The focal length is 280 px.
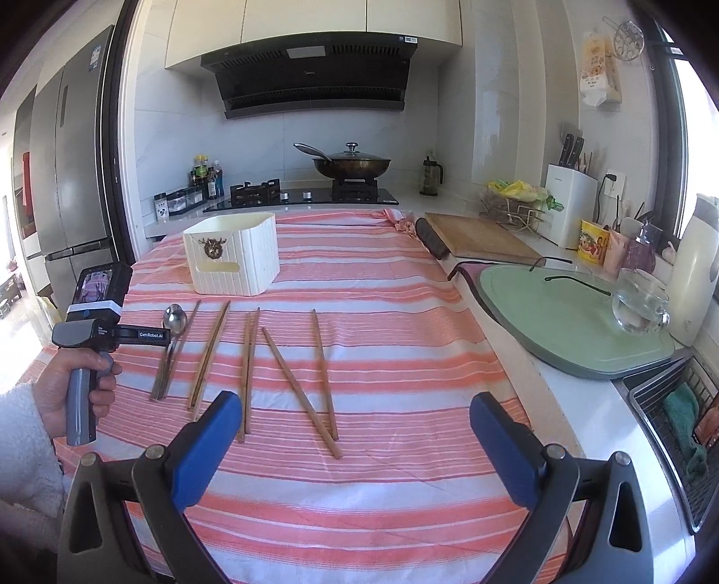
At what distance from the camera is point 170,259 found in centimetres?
64.0

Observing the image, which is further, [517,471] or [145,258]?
[145,258]

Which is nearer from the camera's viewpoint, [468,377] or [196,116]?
[468,377]

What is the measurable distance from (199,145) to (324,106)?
0.71 meters

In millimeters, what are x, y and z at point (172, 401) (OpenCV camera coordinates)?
(-212, 107, 259)

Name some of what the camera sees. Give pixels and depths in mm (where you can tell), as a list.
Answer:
- glass jug (638, 305)
- fridge (62, 171)
- green mat (574, 324): 278 mm
- spoons (173, 328)
- wok (350, 165): 927 mm
- wooden cutting board (480, 237): 550 mm

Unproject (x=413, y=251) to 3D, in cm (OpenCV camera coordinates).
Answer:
(14.6, -14.7, 66.3)

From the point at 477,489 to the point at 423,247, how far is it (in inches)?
23.73

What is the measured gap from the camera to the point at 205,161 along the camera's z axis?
3.759 feet

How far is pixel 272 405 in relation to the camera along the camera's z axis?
274 millimetres

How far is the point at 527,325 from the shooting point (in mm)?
279

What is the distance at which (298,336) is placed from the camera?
379 mm

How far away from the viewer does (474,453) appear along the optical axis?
0.22 meters

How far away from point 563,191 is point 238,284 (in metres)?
0.89

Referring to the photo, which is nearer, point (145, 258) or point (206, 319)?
point (206, 319)

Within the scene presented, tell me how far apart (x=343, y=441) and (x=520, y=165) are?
1056 mm

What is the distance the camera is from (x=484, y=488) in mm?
186

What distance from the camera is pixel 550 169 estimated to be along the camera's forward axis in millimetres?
621
